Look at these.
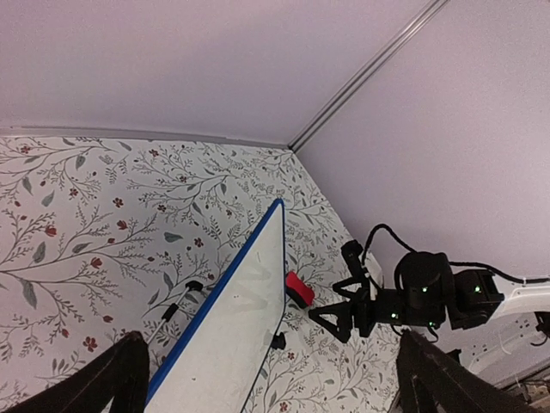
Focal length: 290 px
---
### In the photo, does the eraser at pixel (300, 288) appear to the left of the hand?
nope

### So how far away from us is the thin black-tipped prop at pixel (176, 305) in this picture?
35.6 cm

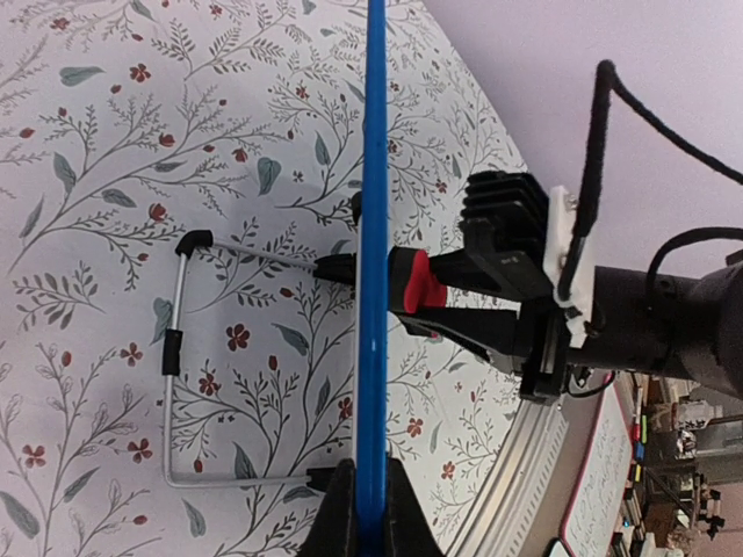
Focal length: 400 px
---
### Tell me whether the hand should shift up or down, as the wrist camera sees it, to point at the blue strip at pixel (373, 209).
up

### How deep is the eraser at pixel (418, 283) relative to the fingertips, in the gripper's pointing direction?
13.5 cm

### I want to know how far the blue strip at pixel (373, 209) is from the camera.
8.4 cm

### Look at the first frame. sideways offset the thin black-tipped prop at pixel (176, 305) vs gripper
12.7 cm to the left

